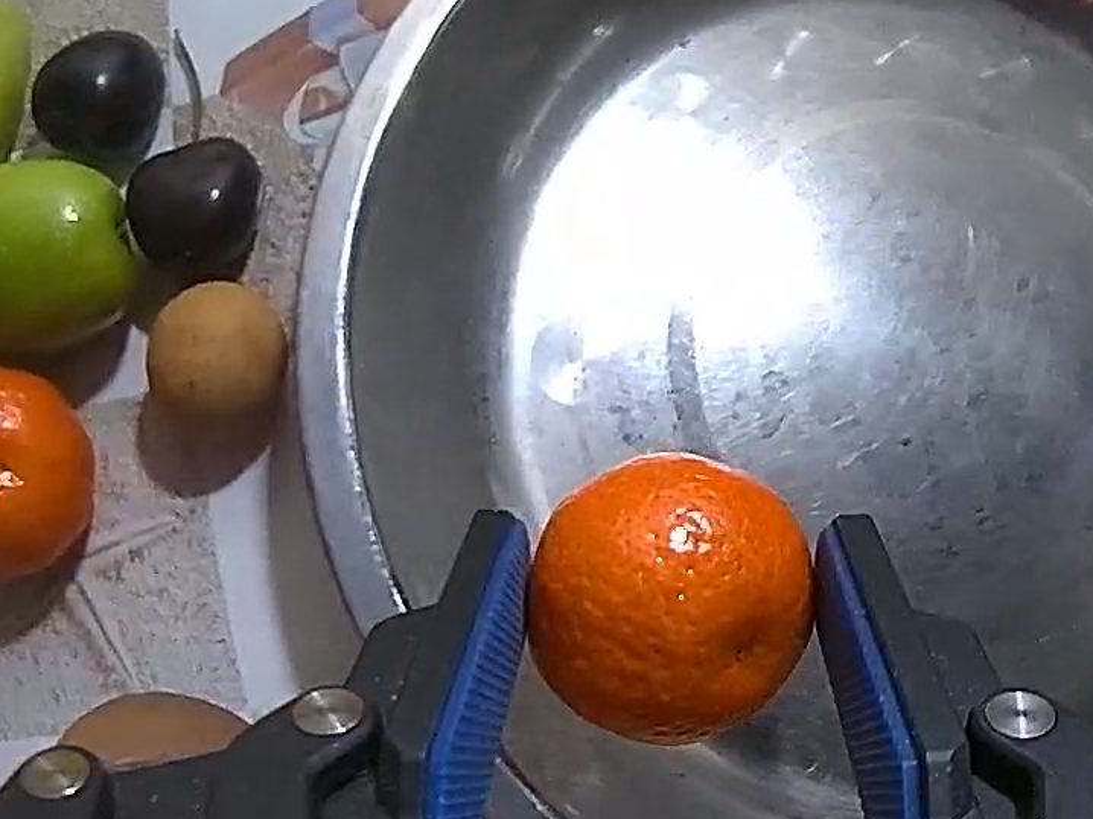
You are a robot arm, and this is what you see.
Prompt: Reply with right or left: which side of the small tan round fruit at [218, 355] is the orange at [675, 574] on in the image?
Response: Right.

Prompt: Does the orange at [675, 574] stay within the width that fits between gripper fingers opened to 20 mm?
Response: No.

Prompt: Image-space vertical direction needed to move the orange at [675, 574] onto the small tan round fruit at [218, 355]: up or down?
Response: Up.

